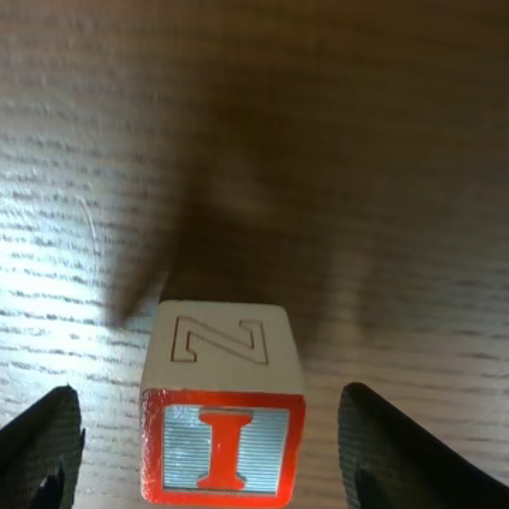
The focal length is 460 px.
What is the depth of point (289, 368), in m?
0.08
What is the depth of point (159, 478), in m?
0.08
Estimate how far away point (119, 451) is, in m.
0.13
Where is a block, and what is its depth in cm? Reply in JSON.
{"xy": [222, 376], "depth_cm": 8.0}
